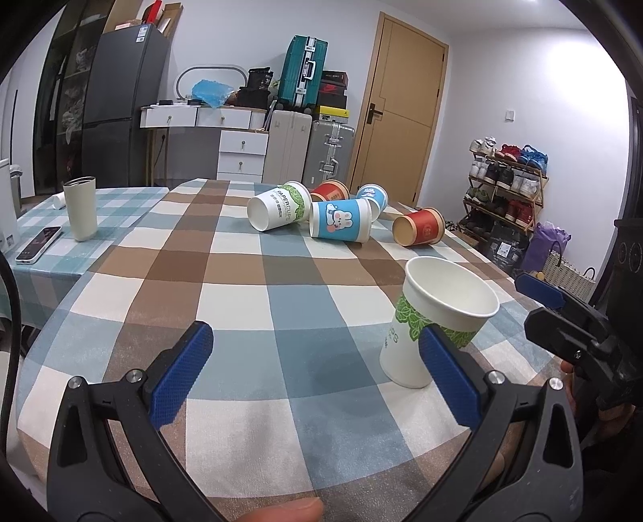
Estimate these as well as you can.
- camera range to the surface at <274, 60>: 1.79 meters
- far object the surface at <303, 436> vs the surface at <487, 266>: the surface at <487, 266>
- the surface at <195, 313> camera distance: 0.21 meters
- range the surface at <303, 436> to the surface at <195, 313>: 0.15 meters
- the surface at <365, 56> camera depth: 2.02 meters
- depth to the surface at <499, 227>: 1.61 meters
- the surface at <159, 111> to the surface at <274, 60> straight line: 1.16 meters
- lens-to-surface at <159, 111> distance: 1.40 meters
